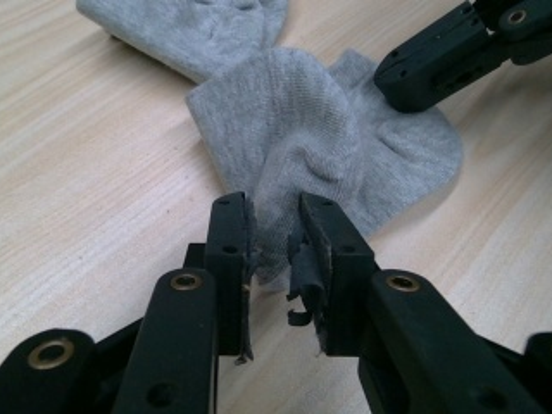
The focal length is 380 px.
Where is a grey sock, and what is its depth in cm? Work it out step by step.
Position in the image: (304, 133)
Endpoints: (262, 56), (372, 229)
Size in pixels = √((372 - 262)² + (229 - 56)²) = 205 px
Physical size ≈ 6.7 cm
Depth = focal length · physical size / size in pixels = 380 · 6.7 / 205 = 12.4 cm
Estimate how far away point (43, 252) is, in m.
0.130
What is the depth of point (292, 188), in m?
0.108
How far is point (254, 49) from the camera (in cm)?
16.3
